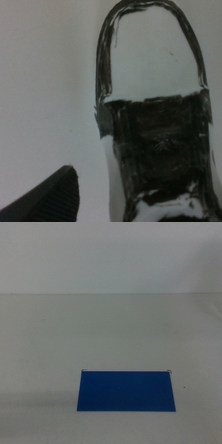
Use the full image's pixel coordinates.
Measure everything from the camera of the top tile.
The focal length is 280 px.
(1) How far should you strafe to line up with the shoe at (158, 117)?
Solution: left by 3 millimetres
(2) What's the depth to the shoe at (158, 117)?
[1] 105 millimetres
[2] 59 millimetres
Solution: [1]
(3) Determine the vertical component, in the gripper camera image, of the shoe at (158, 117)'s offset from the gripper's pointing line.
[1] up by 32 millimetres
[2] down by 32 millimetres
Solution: [1]
